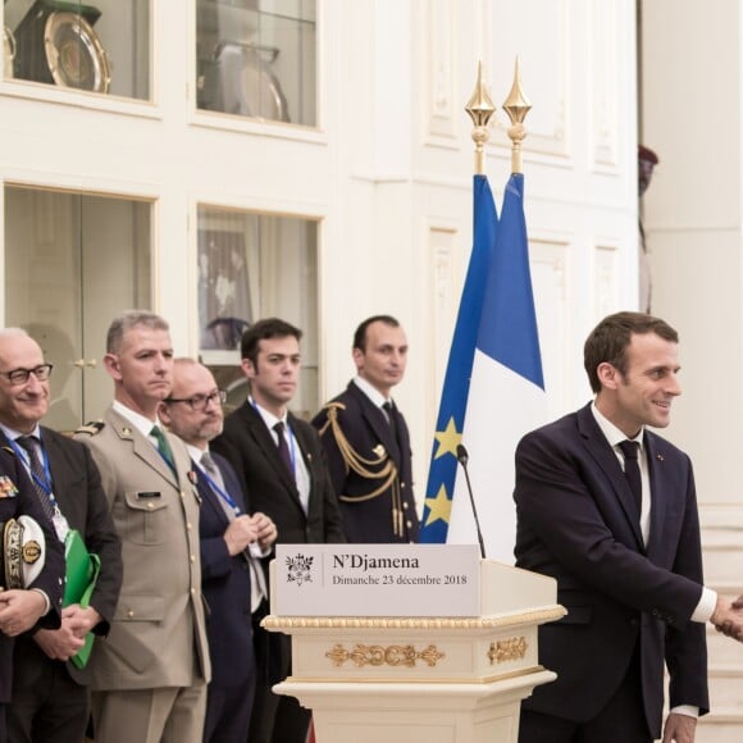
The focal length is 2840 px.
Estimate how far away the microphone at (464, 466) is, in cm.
606.6
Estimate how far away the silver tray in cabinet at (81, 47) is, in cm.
858.8
